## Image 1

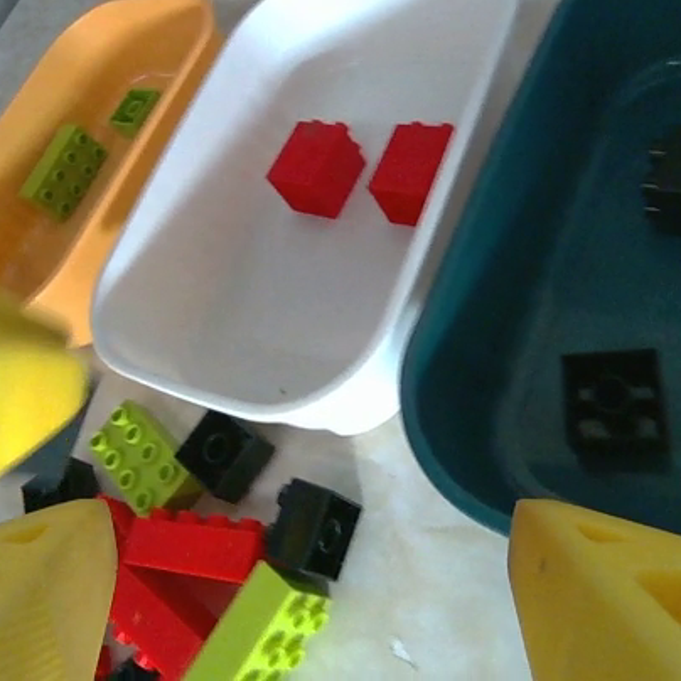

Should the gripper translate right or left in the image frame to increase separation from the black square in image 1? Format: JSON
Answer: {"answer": "right"}
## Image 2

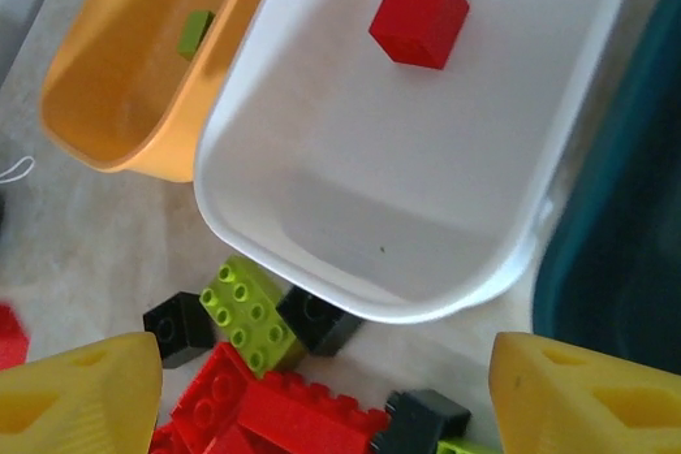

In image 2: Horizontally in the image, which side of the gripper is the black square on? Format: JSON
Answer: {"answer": "left"}
